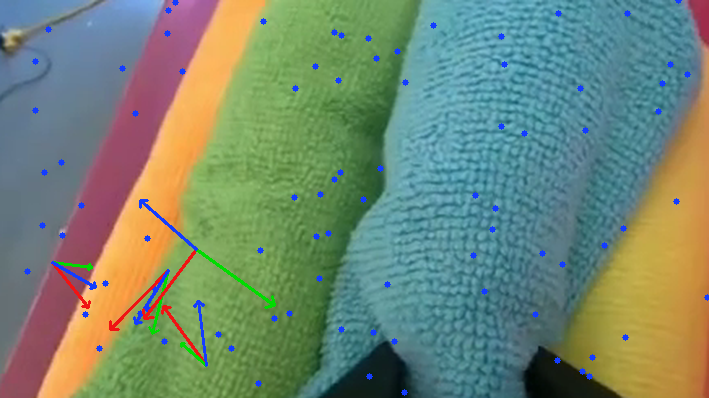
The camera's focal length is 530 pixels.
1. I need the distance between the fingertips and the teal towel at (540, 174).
4.2 cm
